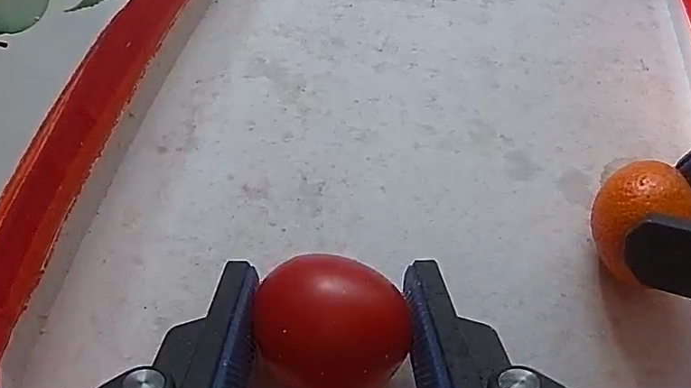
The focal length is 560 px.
Input: To push the orange at [640, 215] closer to the red tomato at [332, 329], which way in the camera image should the gripper shove it, right or left?
Output: left
Input: To stop the red tomato at [332, 329] from being pushed sideways into the orange at [640, 215], which side of the red tomato at [332, 329] should a stopper go on, left or right, as the camera sees it?
Output: right
Input: If this photo were turned upside down, which would then appear higher in it: the orange at [640, 215] or the red tomato at [332, 329]?
Output: the red tomato
